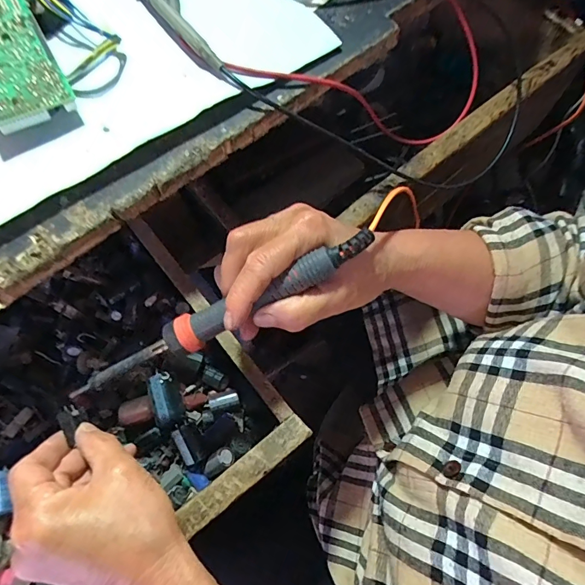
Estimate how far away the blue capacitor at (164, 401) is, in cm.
35.9
